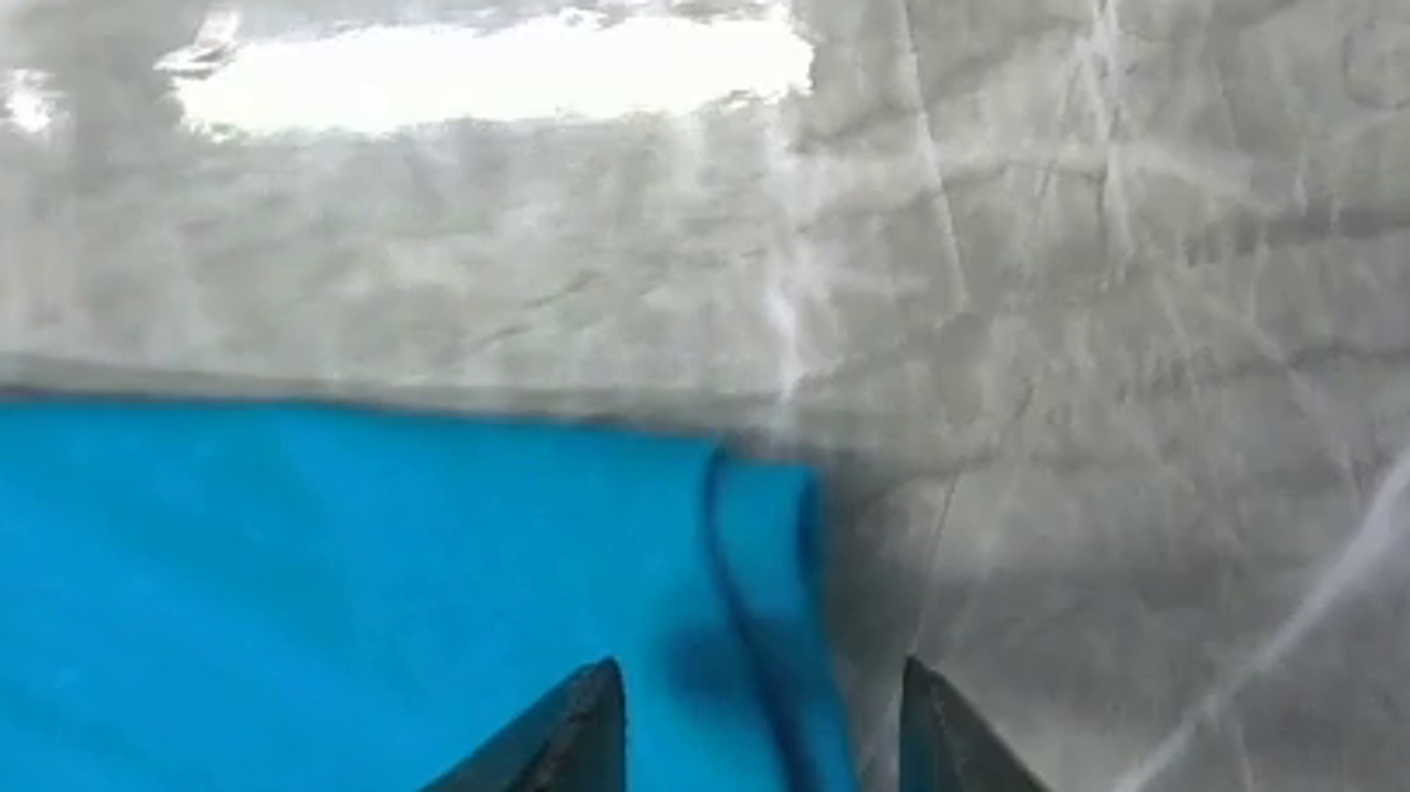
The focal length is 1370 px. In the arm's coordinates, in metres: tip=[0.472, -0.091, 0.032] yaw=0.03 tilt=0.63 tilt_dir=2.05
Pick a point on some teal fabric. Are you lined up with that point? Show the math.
Teal fabric: pixel (32, 672)
Spot straight below the gripper: (787, 660)
Error right in the image: about -0.120 m
Error up in the image: about -0.018 m
Image right, in the arm's axes = (cos(yaw), sin(yaw)) = (cos(0.03), sin(0.03)) = (1.000, 0.030)
Image up, in the arm's axes = (-sin(yaw), cos(yaw)) = (-0.030, 1.000)
Move = error right * image right + error up * image up = -0.120 * (1.000, 0.030) + (-0.018) * (-0.030, 1.000) = (-0.119, -0.022) m
Goal = tip + move = (0.472, -0.091) + (-0.119, -0.022) = (0.353, -0.113) m
Distance to move = sqrt((-0.119)^2 + (-0.022)^2) = 0.121 m
Lined up (within 0.02 m)? 0.121 >= 0.02, so no
